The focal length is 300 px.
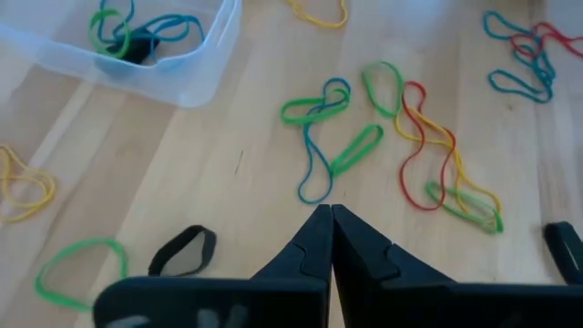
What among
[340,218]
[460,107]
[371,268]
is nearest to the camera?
[371,268]

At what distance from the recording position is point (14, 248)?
0.733ft

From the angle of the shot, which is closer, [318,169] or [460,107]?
[318,169]

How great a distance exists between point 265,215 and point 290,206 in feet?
0.08

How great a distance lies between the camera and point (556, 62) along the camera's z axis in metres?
0.37

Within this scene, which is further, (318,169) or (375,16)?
(375,16)

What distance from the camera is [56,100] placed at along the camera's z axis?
0.881 feet

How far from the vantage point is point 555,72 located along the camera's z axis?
365mm

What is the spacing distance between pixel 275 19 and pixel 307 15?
0.126 feet

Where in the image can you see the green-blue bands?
(323,116)

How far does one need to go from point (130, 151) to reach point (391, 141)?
24.7 cm

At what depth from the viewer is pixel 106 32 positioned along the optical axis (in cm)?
29.8

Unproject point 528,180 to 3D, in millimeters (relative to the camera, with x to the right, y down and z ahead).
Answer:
(245, 14, 305)

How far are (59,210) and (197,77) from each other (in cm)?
15.5

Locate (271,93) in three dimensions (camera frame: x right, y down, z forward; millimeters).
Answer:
(-23, -75, 301)

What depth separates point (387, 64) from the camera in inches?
13.13

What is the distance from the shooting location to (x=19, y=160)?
24.6 centimetres

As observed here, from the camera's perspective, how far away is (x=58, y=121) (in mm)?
262
